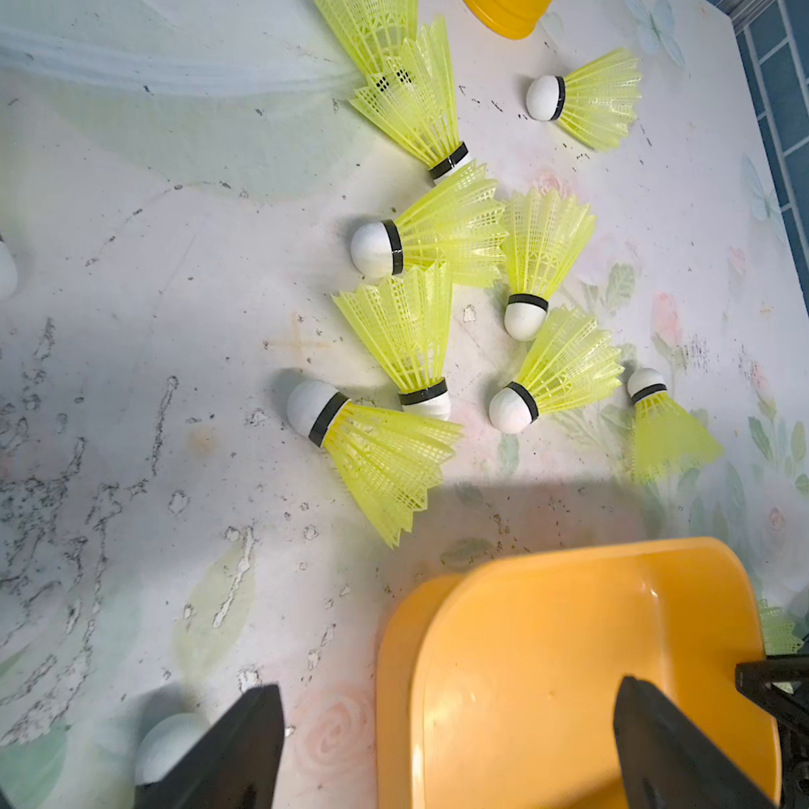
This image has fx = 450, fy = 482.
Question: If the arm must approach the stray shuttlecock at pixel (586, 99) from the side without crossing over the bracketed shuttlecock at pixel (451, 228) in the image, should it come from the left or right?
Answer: right

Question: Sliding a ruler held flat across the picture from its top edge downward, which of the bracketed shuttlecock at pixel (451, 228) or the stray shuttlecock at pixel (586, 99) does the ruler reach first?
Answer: the stray shuttlecock

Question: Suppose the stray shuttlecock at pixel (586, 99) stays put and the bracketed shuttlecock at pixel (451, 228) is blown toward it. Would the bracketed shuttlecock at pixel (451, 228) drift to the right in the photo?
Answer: yes

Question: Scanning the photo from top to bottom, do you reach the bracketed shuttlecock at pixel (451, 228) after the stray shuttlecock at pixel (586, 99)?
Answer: yes

